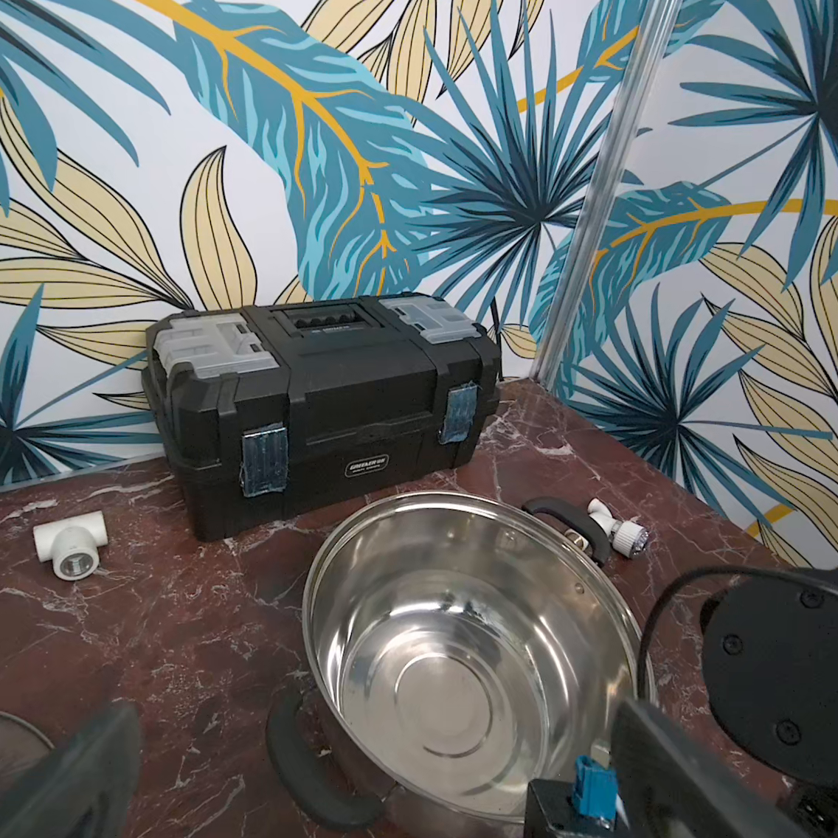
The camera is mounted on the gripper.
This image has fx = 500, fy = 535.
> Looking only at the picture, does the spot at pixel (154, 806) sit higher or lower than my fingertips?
lower
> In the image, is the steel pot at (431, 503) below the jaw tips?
no
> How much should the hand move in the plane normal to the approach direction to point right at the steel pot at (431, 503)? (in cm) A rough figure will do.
6 centimetres to the right; 18 centimetres down
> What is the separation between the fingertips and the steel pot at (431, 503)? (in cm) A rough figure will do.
38 centimetres
